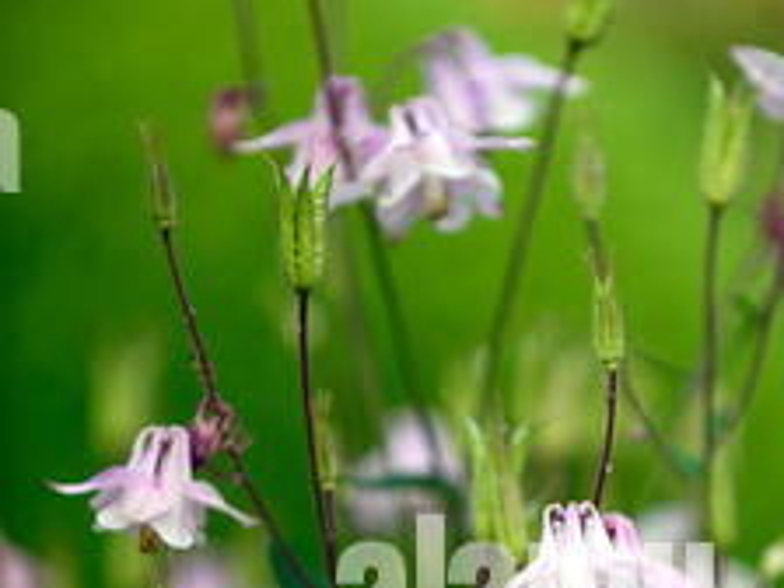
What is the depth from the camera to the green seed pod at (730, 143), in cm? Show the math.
Opposite edges: (736, 86), (720, 209)
Actual span parallel to the image plane ≈ 2.6 cm
Span in the image = √((736 - 720)² + (209 - 86)²) = 124 px
Focal length ≈ 5330 px
Depth = focal length × actual span / span in the image = 5330 × 2.6 / 124 = 111.8 cm
